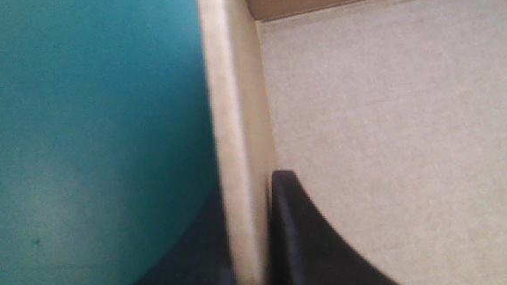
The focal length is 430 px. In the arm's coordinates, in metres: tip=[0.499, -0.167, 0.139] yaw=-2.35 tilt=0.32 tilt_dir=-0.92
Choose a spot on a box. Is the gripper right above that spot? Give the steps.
Box: at (370, 26)
Going straight down, the gripper lands at: (252, 162)
Offset right in the picture: about 0.042 m
Offset up in the picture: about 0.050 m
Picture right, in the arm's axes = (cos(yaw), sin(yaw)) = (cos(-2.35), sin(-2.35)) = (-0.703, -0.711)
Picture up, in the arm's axes = (-sin(yaw), cos(yaw)) = (0.711, -0.703)
Move = offset right * picture right + offset up * picture up = 0.042 * (-0.703, -0.711) + 0.050 * (0.711, -0.703) = (0.006, -0.065) m
Target = tip + move = (0.499, -0.167) + (0.006, -0.065) = (0.505, -0.232) m
Distance to move = sqrt(0.006^2 + (-0.065)^2) = 0.065 m
Lined up (within 0.02 m)? 0.065 >= 0.02, so no
